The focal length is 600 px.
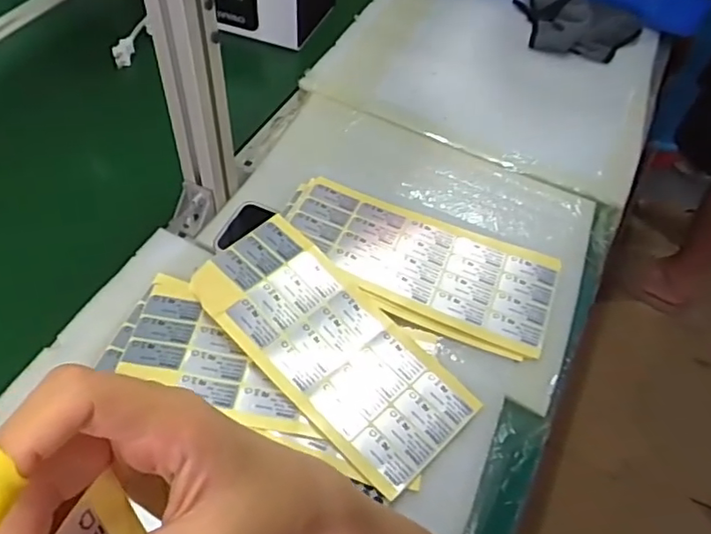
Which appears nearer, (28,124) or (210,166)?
(210,166)

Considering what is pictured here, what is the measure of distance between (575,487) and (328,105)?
1093mm

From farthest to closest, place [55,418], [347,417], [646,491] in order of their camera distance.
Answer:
[646,491]
[347,417]
[55,418]

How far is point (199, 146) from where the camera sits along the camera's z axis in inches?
23.13

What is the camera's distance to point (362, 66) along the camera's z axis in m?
0.794

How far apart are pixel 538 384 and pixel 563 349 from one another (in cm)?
5.1

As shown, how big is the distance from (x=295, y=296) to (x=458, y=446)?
200 mm

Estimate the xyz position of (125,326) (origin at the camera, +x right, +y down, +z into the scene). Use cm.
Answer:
(-21.3, 5.5, 55.4)

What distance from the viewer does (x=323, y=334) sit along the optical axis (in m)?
0.553

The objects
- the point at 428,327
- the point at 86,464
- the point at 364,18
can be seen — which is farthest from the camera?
the point at 364,18

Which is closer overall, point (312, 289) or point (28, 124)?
point (312, 289)

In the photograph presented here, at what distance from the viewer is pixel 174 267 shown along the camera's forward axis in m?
0.596

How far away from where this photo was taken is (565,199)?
0.701m

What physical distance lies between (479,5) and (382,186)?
432 mm

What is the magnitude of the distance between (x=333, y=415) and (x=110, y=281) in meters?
0.257

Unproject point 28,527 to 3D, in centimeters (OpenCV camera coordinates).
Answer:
(-8.9, 7.1, 16.2)

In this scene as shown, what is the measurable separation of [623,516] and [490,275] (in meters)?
0.997

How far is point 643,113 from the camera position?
81.5 cm

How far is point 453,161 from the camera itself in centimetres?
71.9

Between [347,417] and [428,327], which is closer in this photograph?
[347,417]

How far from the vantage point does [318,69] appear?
2.599ft

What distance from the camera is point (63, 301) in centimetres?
59.6

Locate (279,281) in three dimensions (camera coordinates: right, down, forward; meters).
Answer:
(-0.074, 0.014, 0.576)
